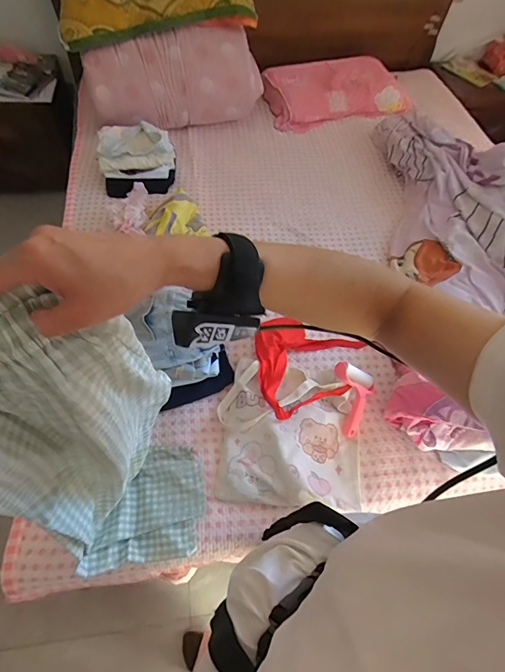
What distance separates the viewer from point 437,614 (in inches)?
8.16

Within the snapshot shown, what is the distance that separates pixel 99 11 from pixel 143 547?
5.629 feet

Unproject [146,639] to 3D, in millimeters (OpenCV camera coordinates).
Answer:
(-302, 869, 1122)

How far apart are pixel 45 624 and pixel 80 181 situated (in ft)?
4.71

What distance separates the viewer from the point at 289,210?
4.689ft

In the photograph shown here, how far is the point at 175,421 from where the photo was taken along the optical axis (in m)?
0.96

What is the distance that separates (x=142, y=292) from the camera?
0.854 ft

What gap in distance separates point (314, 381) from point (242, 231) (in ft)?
2.12

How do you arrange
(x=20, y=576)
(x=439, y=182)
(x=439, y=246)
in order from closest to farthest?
(x=20, y=576) → (x=439, y=246) → (x=439, y=182)

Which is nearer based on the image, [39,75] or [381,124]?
[381,124]

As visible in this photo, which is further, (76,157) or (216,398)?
(76,157)

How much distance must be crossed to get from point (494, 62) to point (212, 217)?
76.15 inches

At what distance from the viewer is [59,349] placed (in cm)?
29.4

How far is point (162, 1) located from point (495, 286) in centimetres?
149.7

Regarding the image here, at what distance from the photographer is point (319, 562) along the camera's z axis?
408 mm

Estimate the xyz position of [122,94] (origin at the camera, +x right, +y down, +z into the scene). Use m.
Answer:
(-0.495, -0.918, 1.489)

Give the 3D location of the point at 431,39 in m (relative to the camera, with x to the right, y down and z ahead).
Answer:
(0.924, -1.526, 2.017)

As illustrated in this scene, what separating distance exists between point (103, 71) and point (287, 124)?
2.468 feet

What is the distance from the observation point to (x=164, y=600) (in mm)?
1161

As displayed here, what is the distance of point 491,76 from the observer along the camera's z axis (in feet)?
6.75

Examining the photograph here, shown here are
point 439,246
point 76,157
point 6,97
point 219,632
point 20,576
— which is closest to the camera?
point 219,632

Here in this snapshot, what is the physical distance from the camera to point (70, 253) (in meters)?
0.24

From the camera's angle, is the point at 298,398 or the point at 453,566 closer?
the point at 453,566
